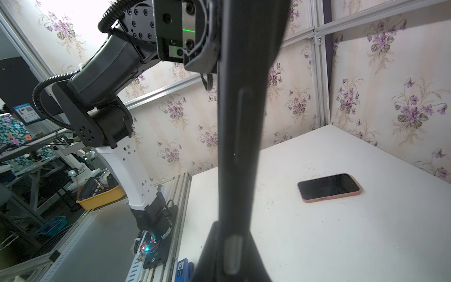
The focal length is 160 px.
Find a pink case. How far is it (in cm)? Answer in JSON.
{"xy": [329, 187], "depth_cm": 46.0}
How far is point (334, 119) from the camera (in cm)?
74.7
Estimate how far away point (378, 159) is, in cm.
49.8
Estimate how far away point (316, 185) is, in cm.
47.9
